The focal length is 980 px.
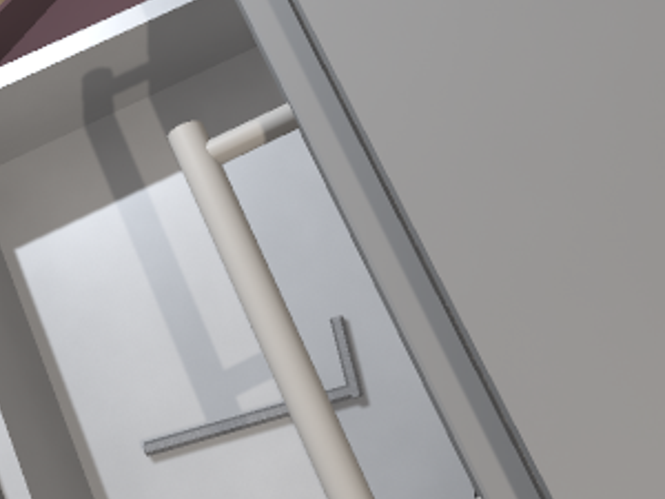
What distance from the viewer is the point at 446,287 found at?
213mm

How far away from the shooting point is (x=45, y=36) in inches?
30.55

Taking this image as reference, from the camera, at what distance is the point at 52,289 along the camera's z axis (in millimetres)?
417

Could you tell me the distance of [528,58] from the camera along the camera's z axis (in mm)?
222

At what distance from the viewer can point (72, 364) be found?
40.9 cm

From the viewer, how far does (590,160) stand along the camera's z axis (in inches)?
8.46

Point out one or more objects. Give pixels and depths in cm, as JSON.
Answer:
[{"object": "hex key", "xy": [269, 411], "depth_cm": 39.1}]

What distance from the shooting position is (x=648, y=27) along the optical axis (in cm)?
22.0
